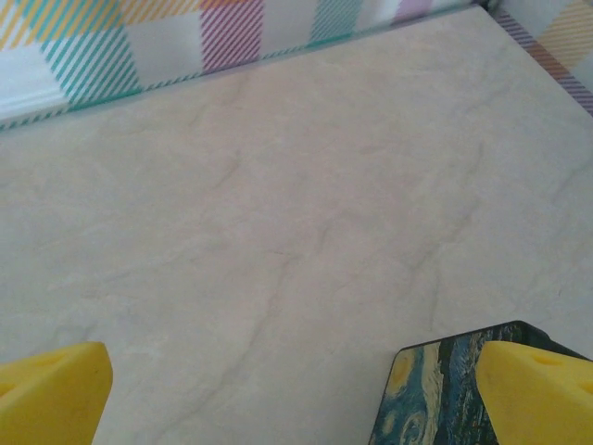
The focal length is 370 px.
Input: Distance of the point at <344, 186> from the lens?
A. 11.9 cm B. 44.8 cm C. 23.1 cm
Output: B. 44.8 cm
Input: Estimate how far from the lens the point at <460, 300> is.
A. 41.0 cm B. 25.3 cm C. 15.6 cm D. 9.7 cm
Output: A. 41.0 cm
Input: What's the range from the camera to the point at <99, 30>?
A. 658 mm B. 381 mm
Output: B. 381 mm
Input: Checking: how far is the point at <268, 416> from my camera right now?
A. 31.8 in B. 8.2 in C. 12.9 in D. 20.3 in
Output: C. 12.9 in
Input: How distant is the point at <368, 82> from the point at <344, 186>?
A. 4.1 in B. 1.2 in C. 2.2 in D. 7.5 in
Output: D. 7.5 in
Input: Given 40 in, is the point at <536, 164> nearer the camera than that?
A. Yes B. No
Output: A. Yes
